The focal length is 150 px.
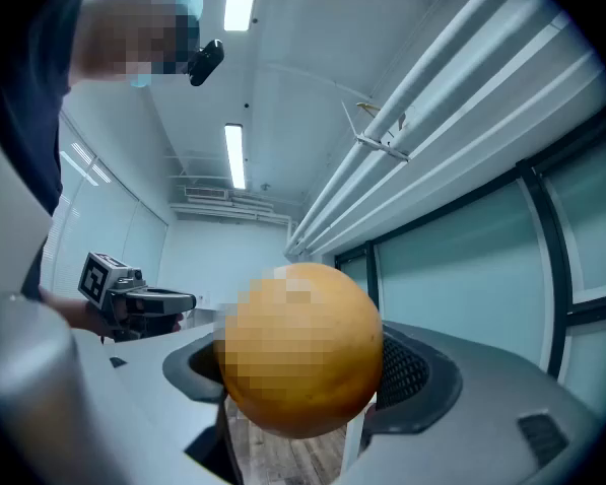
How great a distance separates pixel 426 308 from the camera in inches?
42.56

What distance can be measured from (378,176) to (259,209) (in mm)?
2825

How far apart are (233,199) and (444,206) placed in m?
3.586

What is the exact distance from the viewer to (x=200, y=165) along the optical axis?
2.587 metres

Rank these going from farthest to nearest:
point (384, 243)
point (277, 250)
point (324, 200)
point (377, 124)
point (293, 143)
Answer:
point (277, 250) → point (293, 143) → point (384, 243) → point (324, 200) → point (377, 124)

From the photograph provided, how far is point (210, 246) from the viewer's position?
3.322m

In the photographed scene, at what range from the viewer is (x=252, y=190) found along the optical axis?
3356mm

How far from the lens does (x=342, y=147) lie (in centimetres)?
205.2

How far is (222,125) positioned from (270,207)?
6.394ft

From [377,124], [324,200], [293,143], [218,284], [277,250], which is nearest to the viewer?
[377,124]

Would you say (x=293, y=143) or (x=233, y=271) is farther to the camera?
(x=233, y=271)

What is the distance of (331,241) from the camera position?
2477 mm

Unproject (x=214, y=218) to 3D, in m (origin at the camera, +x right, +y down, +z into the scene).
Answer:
(-2.212, -0.602, 3.545)

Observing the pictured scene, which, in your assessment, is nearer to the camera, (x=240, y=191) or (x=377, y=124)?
(x=377, y=124)

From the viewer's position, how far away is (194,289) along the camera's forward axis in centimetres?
291.4

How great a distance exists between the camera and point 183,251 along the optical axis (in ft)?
10.052

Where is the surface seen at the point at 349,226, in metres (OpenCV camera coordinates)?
(0.616, -0.210, 1.966)

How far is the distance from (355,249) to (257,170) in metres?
2.341

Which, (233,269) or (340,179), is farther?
(233,269)

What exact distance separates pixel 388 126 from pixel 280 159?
2.244 metres

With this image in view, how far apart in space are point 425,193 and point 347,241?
118.9 cm

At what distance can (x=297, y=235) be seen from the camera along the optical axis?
2464 millimetres

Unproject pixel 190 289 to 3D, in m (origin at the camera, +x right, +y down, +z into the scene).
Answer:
(-2.488, 1.025, 2.881)
